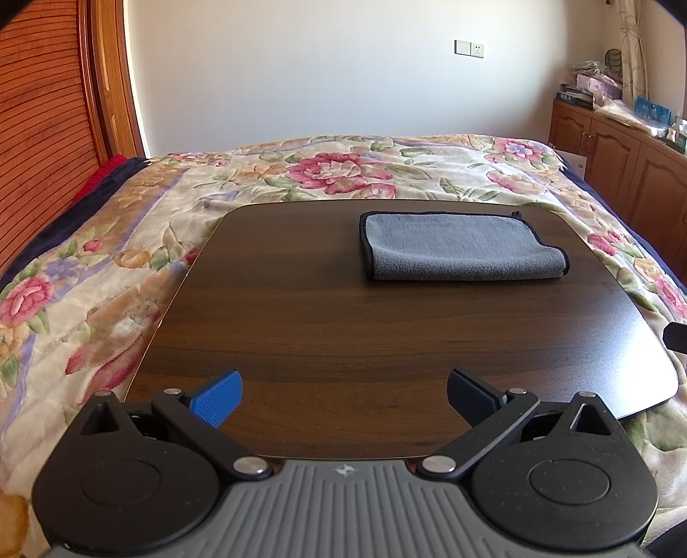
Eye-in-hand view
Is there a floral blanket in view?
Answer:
yep
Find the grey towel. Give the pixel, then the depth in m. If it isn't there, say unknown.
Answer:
(464,247), 0.424m
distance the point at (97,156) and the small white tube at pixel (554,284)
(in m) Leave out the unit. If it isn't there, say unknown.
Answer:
unknown
